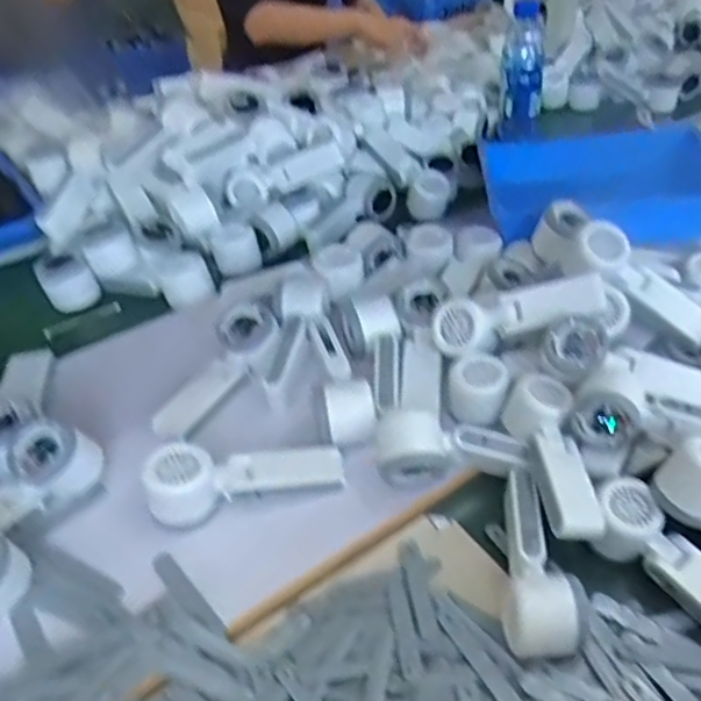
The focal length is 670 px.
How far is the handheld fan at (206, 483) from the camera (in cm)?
58.9
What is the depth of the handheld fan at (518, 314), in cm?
66.1
